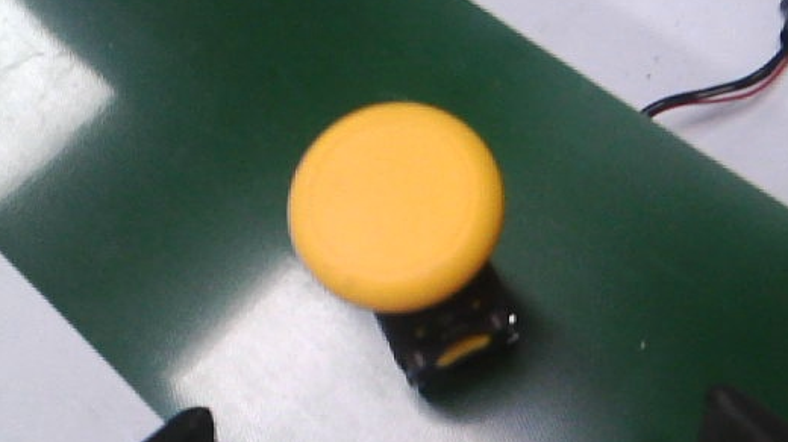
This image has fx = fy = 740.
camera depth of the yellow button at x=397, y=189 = 9.6 cm.
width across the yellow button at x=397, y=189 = 2.8 cm.
